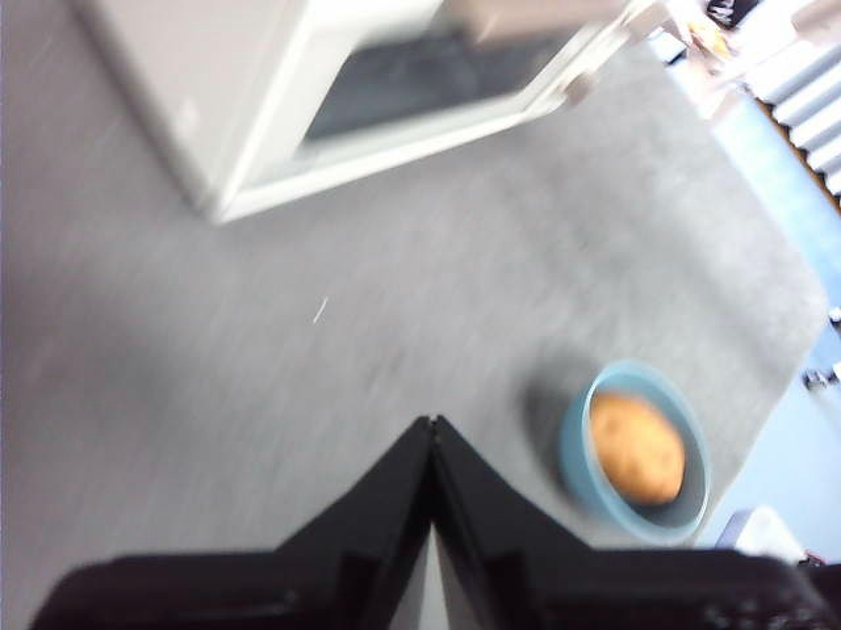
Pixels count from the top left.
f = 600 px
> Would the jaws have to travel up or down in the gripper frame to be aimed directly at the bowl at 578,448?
down
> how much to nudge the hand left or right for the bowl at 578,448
9.8 cm to the right
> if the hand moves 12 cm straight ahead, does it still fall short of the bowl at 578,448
yes
